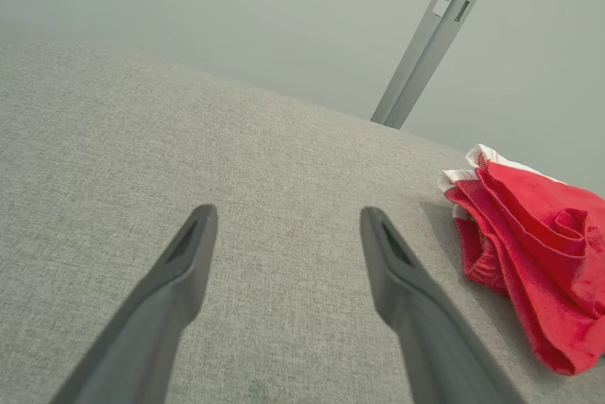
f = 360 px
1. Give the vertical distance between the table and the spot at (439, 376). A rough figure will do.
About 11 centimetres
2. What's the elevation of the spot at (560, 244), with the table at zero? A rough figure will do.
About 5 centimetres
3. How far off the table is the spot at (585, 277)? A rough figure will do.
About 5 centimetres
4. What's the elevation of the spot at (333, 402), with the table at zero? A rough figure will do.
About 0 centimetres
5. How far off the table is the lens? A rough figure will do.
About 16 centimetres
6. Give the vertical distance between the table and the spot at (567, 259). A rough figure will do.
About 6 centimetres
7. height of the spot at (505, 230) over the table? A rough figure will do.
About 4 centimetres
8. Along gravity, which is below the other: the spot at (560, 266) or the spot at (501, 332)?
The spot at (501, 332)
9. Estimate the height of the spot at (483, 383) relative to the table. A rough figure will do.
About 11 centimetres
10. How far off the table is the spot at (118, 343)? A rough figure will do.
About 10 centimetres
